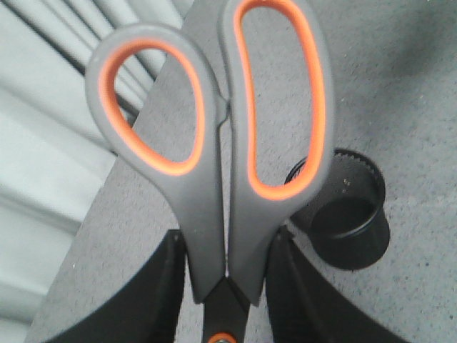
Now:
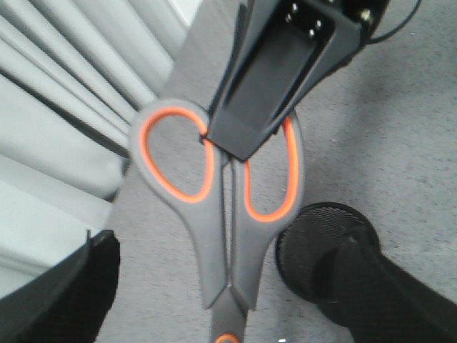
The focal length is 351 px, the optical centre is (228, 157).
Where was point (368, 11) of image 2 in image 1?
moved
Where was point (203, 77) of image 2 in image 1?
[211, 36]
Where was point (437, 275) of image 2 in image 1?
[437, 226]
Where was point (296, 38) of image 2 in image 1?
moved
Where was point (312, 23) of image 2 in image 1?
moved
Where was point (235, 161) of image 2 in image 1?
moved
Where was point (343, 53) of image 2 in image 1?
moved
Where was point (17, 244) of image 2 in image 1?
[24, 186]
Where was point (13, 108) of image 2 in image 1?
[21, 50]
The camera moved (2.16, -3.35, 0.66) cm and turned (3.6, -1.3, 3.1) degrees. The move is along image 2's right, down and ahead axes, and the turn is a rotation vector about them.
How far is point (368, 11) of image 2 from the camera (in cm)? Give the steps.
Same point in image 1: it moved, so can't triangulate
Depth ≈ 14.5 cm
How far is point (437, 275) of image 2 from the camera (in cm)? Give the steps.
Same point in image 1: (437, 226)
Lens distortion: small
Corrected for the turn = (437, 226) rotated by (-3.6, 1.3, -3.1) degrees = (455, 238)
Shift in y = 238 − 275 = -37 px
Pixels from centre = 238 − 157 = 81 px
Depth = (focal length × move down − pixels from centre × move ahead) ÷ shift = (351 × (-3.35) − 81 × 0.66) ÷ (-37) = (-1175.85 − 53.46) ÷ (-37) = -1229.31 ÷ (-37) = 33.2 cm
